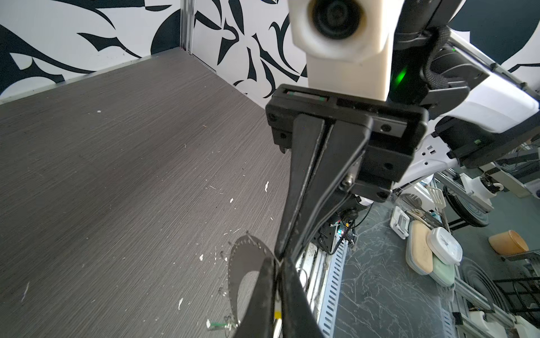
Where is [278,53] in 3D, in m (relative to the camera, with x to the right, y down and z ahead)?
(0.006, -0.357, 0.669)

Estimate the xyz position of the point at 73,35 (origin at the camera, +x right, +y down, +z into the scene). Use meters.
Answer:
(-0.505, -0.292, 0.467)

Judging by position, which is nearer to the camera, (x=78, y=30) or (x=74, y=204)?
(x=74, y=204)

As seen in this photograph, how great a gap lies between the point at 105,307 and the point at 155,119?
400 millimetres

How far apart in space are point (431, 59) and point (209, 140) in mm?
516

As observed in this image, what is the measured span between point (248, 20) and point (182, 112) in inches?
14.63

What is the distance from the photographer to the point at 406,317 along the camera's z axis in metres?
0.494

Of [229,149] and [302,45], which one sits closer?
[302,45]

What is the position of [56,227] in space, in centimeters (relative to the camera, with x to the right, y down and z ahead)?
(-38.2, 10.6, 32.6)

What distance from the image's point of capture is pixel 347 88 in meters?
0.120

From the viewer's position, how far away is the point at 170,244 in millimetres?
379

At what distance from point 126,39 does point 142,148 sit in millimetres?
367

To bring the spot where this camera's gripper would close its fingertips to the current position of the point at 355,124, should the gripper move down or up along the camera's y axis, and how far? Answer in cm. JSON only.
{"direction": "up", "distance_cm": 7.1}

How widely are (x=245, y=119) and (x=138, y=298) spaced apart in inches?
20.24

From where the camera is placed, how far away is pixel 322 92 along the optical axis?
130 mm

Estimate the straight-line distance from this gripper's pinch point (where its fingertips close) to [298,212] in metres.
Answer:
0.029

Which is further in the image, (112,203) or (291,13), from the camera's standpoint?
(112,203)

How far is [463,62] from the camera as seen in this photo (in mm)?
182

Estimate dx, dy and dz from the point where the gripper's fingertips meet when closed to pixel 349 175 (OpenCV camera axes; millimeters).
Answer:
(51, -42, 36)

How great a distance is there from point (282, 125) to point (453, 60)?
18.4 centimetres

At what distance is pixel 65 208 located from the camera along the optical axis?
34.4 cm

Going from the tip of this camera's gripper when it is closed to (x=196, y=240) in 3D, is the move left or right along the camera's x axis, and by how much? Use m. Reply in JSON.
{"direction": "left", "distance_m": 0.171}

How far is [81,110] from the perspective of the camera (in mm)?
454

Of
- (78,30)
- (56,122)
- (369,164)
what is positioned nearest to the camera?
(369,164)

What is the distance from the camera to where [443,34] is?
0.497 feet

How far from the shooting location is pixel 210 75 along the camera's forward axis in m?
0.728

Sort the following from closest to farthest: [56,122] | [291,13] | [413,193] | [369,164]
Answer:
1. [291,13]
2. [369,164]
3. [56,122]
4. [413,193]
